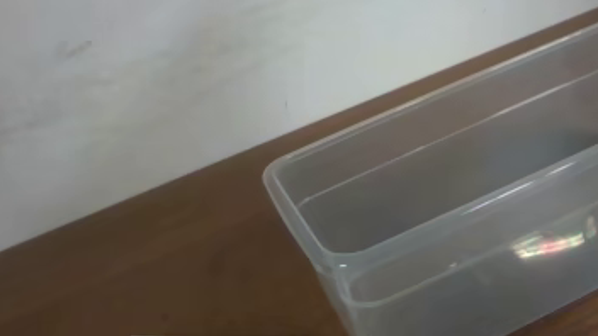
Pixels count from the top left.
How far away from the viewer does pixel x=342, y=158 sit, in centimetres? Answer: 36.9 centimetres
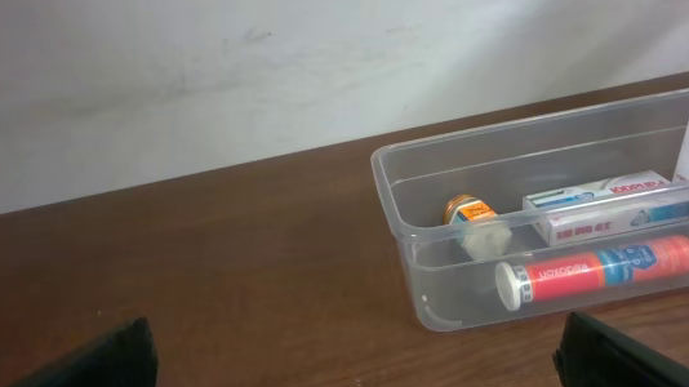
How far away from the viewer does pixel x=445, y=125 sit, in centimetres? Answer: 62.5 centimetres
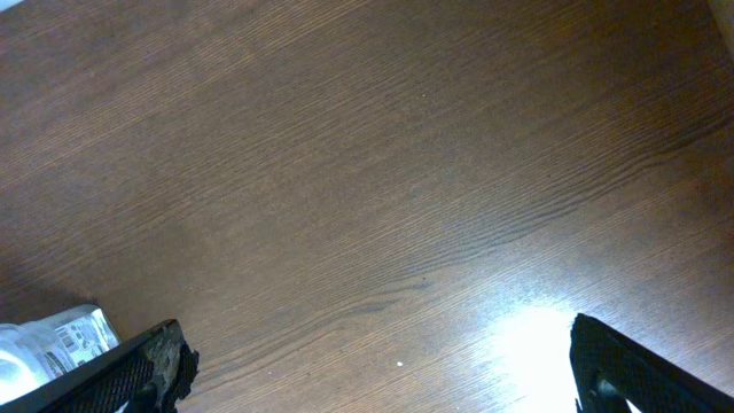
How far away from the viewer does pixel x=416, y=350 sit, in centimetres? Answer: 37.7 centimetres
